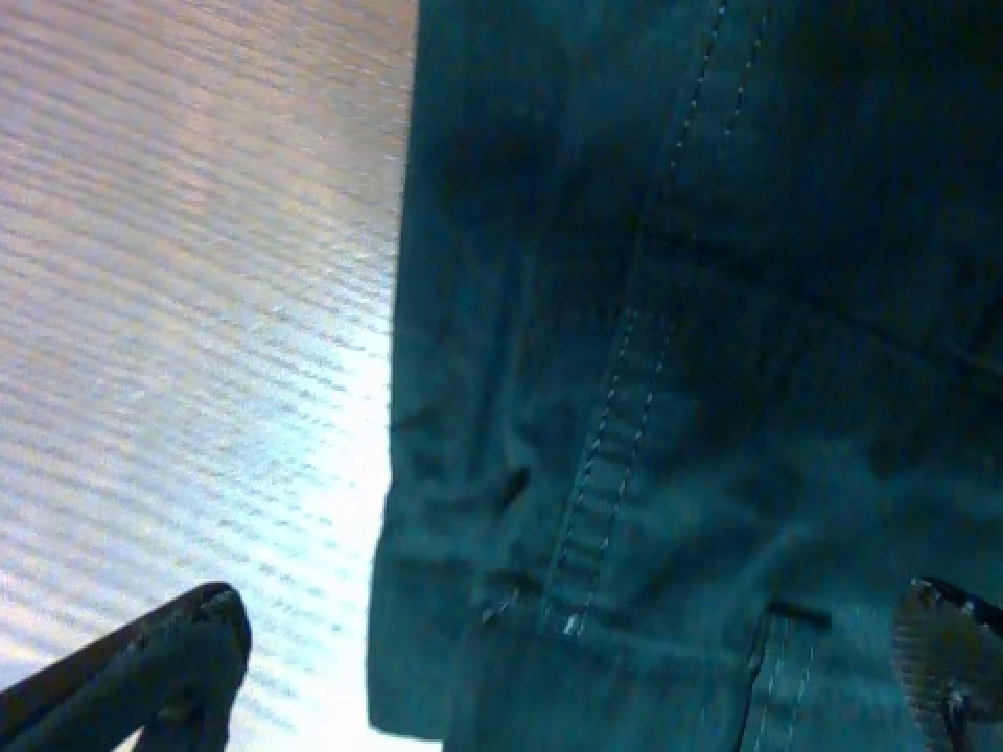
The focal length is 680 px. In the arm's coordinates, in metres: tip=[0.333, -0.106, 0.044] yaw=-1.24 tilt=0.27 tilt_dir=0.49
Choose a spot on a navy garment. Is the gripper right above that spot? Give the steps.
Navy garment: at (813, 306)
Going straight down, the gripper lands at: (575, 498)
Offset right in the picture ≈ 0.047 m
Offset up in the picture ≈ 0.040 m
Picture right, in the arm's axes = (cos(yaw), sin(yaw)) = (cos(-1.24), sin(-1.24)) = (0.325, -0.946)
Picture up, in the arm's axes = (-sin(yaw), cos(yaw)) = (0.946, 0.325)
Move = offset right × picture right + offset up × picture up = 0.047 × (0.325, -0.946) + 0.040 × (0.946, 0.325) = (0.053, -0.031) m
Target = tip + move = (0.333, -0.106) + (0.053, -0.031) = (0.386, -0.137) m
Length of the move = √(0.053² + (-0.031)²) = 0.061 m
Lined up (within 0.02 m)? 0.061 ≥ 0.02, so no
